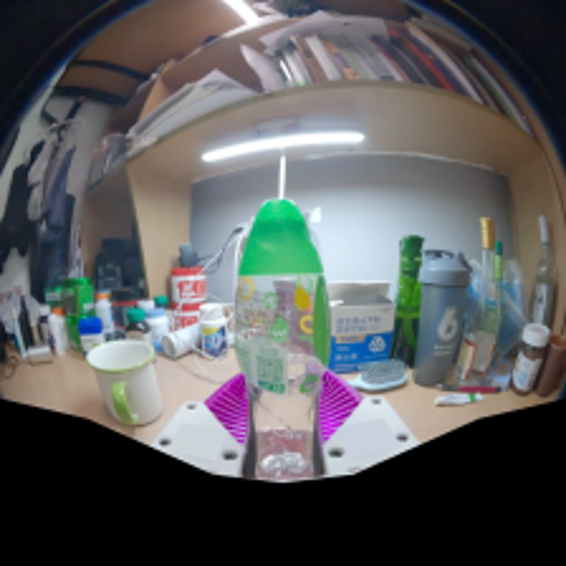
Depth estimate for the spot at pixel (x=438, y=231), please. The spot at pixel (x=438, y=231) sits about 483 millimetres away.
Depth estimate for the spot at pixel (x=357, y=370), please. The spot at pixel (x=357, y=370) sits about 355 millimetres away.
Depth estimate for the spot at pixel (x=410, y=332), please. The spot at pixel (x=410, y=332) sits about 360 millimetres away.
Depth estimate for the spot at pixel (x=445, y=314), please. The spot at pixel (x=445, y=314) sits about 253 millimetres away.
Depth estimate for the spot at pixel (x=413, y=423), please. The spot at pixel (x=413, y=423) sits about 199 millimetres away.
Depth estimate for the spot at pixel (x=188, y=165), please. The spot at pixel (x=188, y=165) sits about 462 millimetres away.
